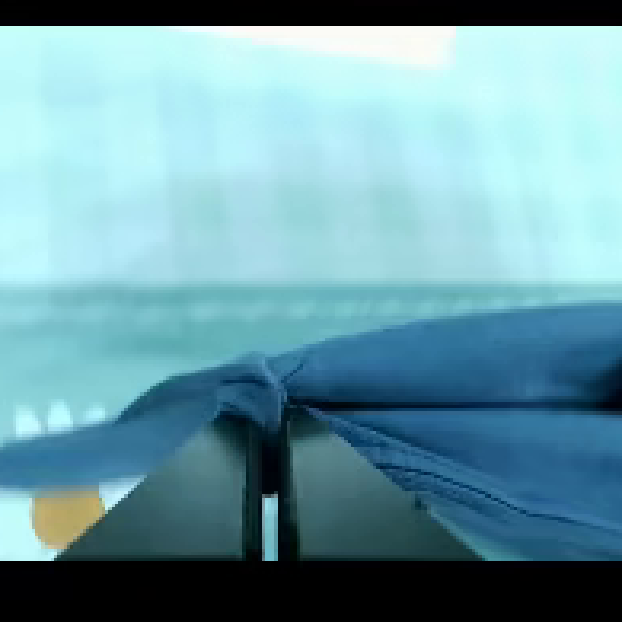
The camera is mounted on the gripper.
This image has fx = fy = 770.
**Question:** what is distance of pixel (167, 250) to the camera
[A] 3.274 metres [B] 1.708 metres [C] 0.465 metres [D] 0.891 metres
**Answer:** [C]

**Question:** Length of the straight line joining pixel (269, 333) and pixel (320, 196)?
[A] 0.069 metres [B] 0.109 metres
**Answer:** [B]

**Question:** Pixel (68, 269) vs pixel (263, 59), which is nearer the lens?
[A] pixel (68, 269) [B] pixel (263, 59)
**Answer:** [A]

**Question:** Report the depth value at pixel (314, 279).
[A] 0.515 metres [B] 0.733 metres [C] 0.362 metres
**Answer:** [A]

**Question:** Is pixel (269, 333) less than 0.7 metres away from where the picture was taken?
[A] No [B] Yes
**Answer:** [B]

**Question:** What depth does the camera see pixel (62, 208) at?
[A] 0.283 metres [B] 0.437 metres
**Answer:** [B]

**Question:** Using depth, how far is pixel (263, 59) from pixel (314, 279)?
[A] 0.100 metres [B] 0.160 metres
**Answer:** [B]

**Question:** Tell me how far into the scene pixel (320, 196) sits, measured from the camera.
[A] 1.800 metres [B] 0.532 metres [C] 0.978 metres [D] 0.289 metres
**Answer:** [B]

